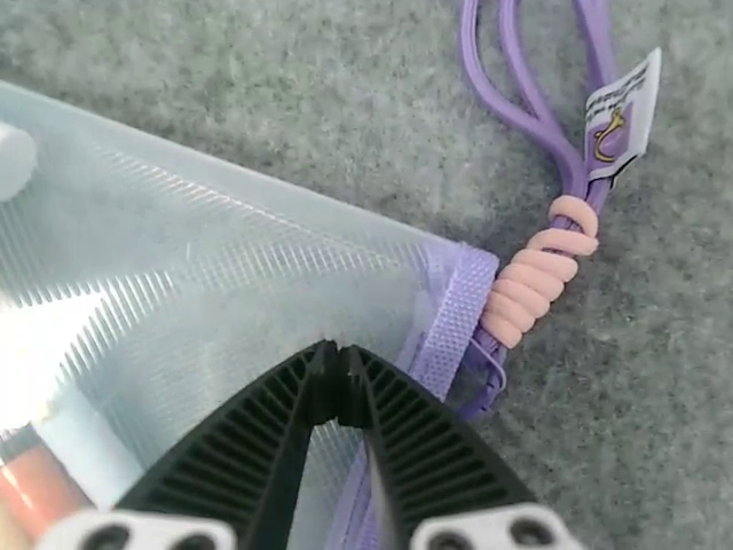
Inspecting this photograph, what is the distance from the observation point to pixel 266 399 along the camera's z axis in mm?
107

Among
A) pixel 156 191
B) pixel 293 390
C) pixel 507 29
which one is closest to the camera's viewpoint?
pixel 293 390

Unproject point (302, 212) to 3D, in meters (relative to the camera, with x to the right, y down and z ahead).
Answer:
(-0.020, -0.017, 0.137)

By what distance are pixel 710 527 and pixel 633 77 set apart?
0.125 m

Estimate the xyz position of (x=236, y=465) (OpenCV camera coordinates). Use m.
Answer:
(-0.024, 0.033, 0.089)

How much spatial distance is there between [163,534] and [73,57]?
0.432 feet

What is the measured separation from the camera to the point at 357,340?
0.135 meters

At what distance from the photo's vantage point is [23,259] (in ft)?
0.428

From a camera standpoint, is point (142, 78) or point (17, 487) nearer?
point (17, 487)

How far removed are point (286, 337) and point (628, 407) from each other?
0.311ft

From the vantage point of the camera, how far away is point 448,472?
8.9cm

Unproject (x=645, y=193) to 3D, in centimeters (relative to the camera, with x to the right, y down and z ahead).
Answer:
(7.8, -2.4, 15.2)

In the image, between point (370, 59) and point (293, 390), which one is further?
point (370, 59)

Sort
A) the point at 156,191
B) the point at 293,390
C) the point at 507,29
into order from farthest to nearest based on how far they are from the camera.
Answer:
1. the point at 507,29
2. the point at 156,191
3. the point at 293,390

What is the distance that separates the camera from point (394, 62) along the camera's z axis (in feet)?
0.495

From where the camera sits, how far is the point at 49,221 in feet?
0.433

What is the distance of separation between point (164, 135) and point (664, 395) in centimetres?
15.5

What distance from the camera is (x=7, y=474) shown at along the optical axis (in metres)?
0.118

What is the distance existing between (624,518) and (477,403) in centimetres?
5.0

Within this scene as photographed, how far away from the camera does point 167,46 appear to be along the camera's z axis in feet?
0.478

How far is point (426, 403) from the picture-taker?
0.107m

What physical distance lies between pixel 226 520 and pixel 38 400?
3.05 inches

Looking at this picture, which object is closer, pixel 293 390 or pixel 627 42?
pixel 293 390
